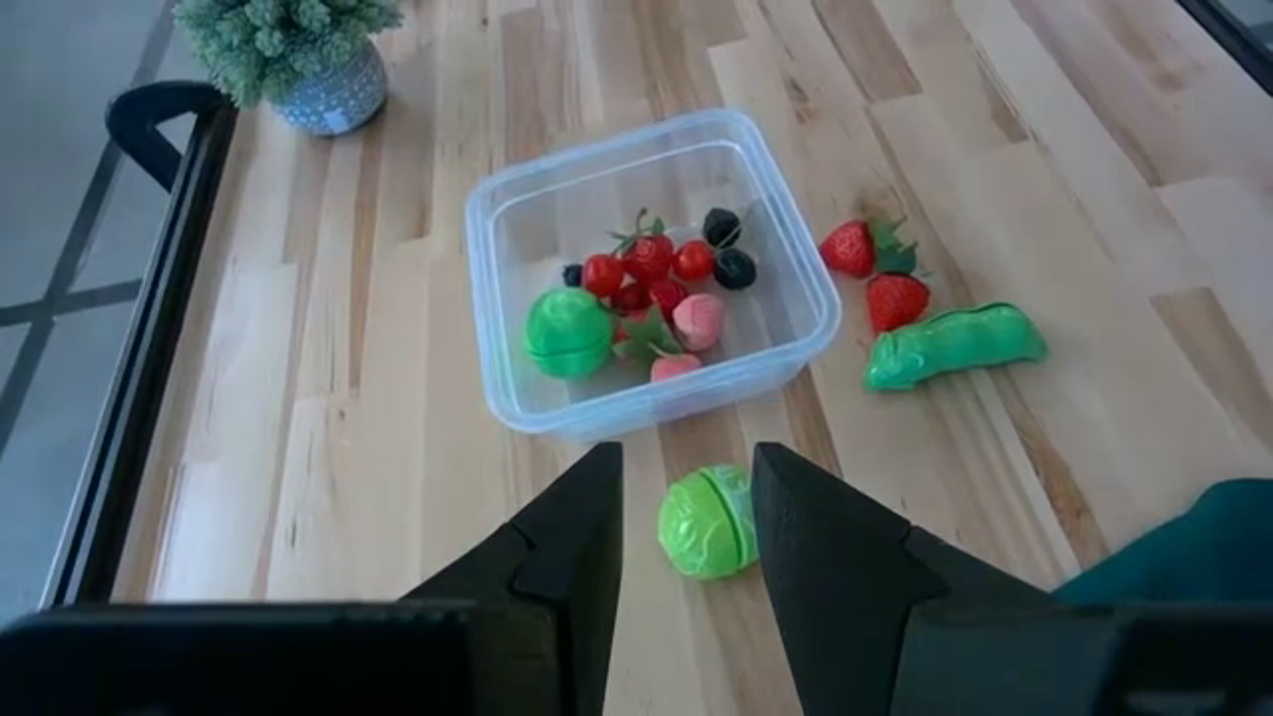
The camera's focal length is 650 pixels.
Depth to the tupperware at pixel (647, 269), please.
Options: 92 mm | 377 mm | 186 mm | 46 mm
377 mm
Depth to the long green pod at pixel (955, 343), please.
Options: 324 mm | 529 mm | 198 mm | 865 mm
324 mm
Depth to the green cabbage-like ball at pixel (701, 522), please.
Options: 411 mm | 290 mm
290 mm
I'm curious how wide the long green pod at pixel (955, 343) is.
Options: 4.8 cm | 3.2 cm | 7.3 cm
3.2 cm
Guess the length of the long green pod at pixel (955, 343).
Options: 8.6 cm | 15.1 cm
8.6 cm
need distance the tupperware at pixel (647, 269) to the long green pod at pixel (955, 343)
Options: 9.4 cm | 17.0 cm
17.0 cm
